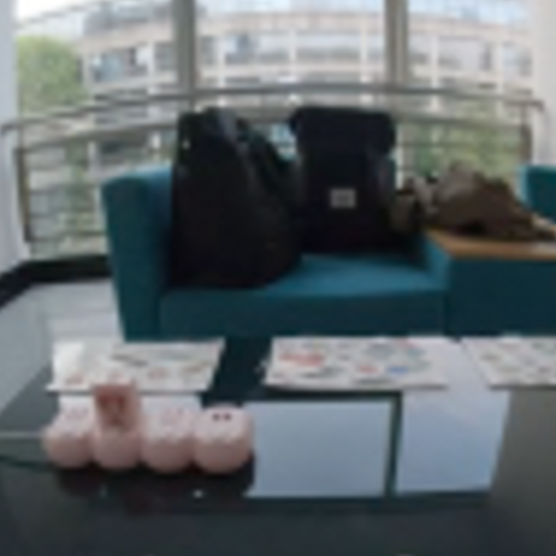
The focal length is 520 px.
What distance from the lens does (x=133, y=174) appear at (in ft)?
3.370

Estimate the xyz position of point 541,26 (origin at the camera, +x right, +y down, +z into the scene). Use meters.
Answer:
(1.548, -1.579, 2.524)

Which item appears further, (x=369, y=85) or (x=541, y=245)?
(x=369, y=85)

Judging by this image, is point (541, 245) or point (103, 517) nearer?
point (103, 517)

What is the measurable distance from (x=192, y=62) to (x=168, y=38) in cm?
23.1

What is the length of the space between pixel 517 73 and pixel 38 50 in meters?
3.087

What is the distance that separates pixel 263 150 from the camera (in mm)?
1278

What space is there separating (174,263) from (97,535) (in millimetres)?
830

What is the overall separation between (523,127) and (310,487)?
10.176ft

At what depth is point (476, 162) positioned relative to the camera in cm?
296.1

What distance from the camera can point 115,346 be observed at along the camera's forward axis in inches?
28.26

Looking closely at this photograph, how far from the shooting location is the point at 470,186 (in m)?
1.098

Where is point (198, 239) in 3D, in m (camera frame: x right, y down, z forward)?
(-0.164, -0.083, 1.069)

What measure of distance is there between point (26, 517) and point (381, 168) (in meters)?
1.298

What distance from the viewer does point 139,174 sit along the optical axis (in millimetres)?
1034

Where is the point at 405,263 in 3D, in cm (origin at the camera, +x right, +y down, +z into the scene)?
(31.1, -4.3, 125.1)

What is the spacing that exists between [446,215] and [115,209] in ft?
2.362

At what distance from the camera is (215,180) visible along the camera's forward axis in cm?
102.3

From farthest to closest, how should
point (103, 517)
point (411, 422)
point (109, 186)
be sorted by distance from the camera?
point (109, 186) > point (411, 422) > point (103, 517)

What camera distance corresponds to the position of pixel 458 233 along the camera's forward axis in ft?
3.769

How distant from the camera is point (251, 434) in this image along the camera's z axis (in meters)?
0.445

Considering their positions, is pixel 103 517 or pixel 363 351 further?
pixel 363 351

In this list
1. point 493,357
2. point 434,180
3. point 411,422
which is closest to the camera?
point 411,422
